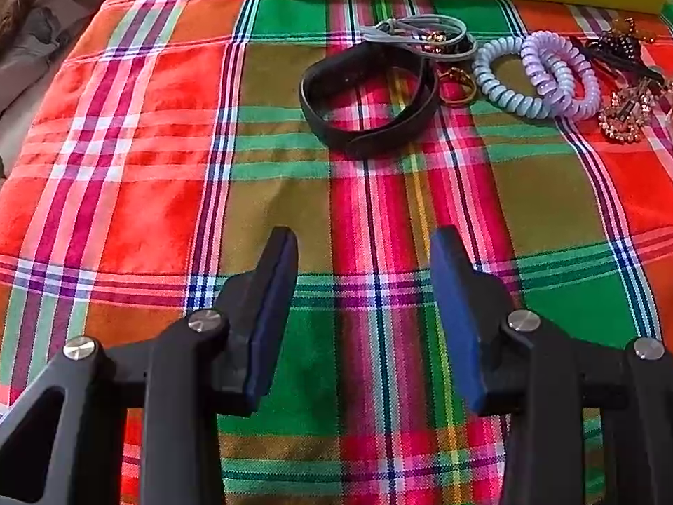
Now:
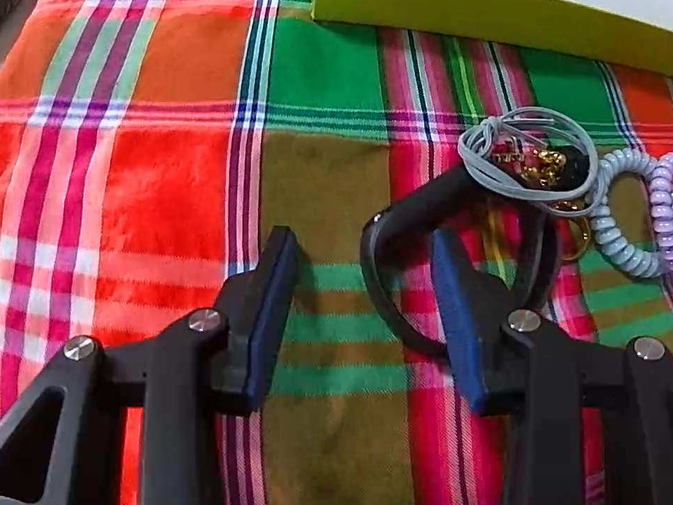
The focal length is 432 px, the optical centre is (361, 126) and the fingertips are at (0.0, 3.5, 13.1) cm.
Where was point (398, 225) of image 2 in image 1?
[321, 70]
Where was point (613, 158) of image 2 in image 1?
[496, 43]
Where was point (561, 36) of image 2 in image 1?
out of view
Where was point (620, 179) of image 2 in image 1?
[505, 59]
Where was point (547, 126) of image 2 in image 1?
[435, 23]
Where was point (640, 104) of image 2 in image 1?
[537, 19]
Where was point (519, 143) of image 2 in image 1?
[412, 33]
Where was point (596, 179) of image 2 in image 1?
[477, 52]
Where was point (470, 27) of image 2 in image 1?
out of view
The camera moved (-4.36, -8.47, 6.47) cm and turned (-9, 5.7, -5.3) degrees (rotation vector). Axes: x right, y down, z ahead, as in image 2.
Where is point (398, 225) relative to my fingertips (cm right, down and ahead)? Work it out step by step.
Match in image 1: (321, 70)
Lens distortion: small
Corrected for the turn = (321, 70) rotated by (9, -5.7, 5.3) degrees = (284, -8)
Shift in y = -8 - 225 = -233 px
Pixels from centre = -8 - 126 = -134 px
Depth = (focal length × move down - pixels from centre × move ahead) / shift = (432 × (-8.47) - (-134) × 6.47) / (-233) = (-3659.04 - (-866.98)) / (-233) = -2792.06 / (-233) = 12.0 cm
Right of the camera = (x - centre x) × depth / focal length = (398 - 361) × 12.0 / 432 = 1.0 cm
Down from the camera = (y - centre y) × depth / focal length = (225 - 126) × 12.0 / 432 = 2.8 cm
From the fingertips = (right, down, depth) - fingertips = (1.0, 2.8, 12.0) - (0.0, 3.5, 13.1) = (1.0, -0.7, -1.1) cm
Is that point where the fingertips would close? yes
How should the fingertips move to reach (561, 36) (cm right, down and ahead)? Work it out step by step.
Match in image 1: out of view, so can't triangulate
Depth by eye ≈ 17.6 cm
Right of the camera ≈ 9.0 cm
Down from the camera ≈ -4.0 cm
From the fingertips = (right, down, depth) - fingertips = (9.0, -4.0, 17.6) - (0.0, 3.5, 13.1) = (9.0, -7.5, 4.5) cm
Is that point where the fingertips would close? no
